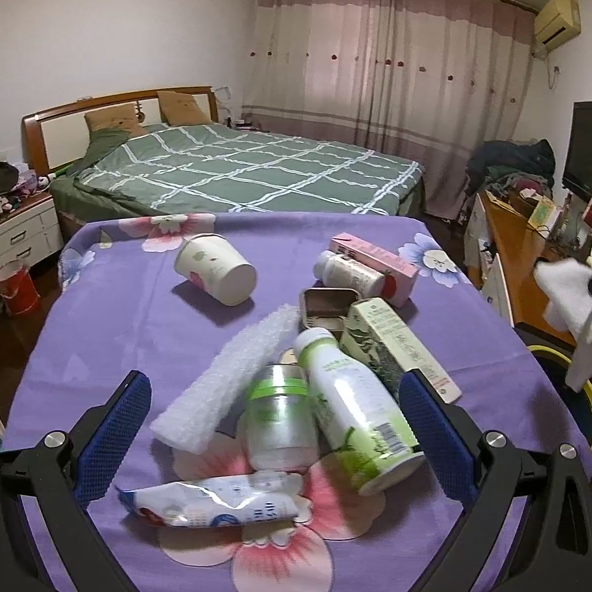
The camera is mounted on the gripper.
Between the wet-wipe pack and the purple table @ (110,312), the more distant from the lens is the purple table.
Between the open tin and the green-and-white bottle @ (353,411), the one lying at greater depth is the open tin.
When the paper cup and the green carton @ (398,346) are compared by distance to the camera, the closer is the green carton.
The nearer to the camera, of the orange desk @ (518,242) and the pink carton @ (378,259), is the pink carton.
